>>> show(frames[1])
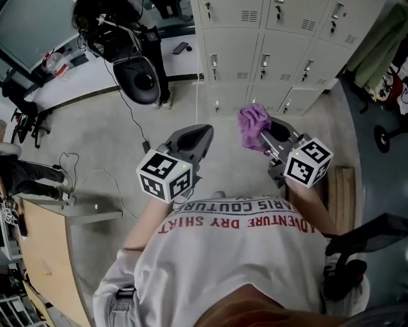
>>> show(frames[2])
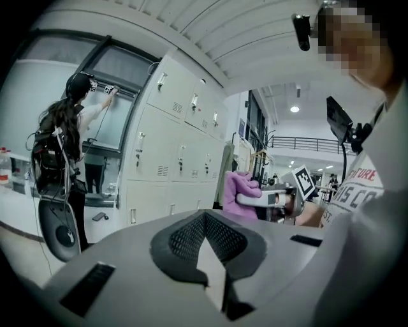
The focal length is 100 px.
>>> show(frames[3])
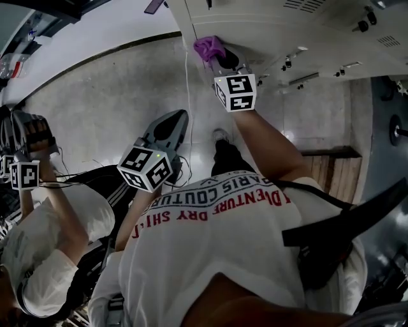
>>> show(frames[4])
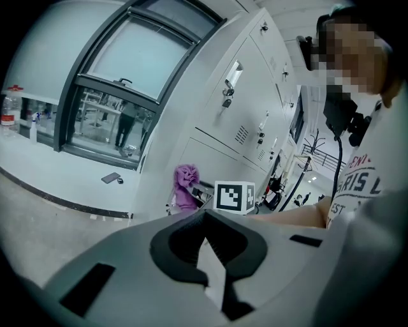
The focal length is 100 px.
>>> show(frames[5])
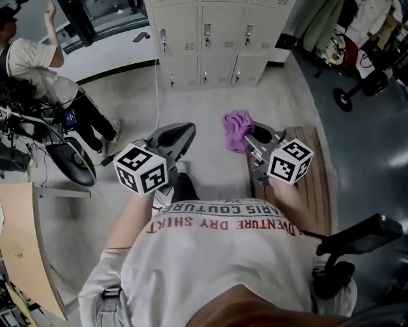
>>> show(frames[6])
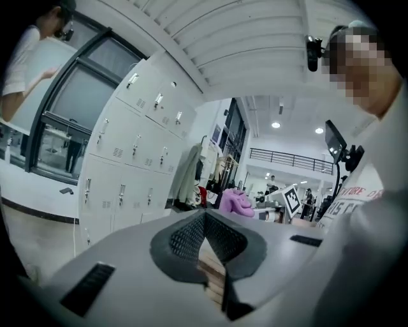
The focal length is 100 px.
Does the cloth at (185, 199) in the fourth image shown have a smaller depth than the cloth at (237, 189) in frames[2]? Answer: No.
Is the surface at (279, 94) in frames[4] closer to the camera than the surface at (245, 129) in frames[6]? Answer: Yes.
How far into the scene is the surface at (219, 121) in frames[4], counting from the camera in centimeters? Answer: About 29.1 cm.
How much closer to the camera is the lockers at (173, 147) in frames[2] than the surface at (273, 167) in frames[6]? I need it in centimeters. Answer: 485.2 cm.
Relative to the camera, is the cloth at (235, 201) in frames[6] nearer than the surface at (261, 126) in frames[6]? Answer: Yes.
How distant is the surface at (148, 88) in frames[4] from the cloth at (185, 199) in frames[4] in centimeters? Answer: About 96.5 cm.
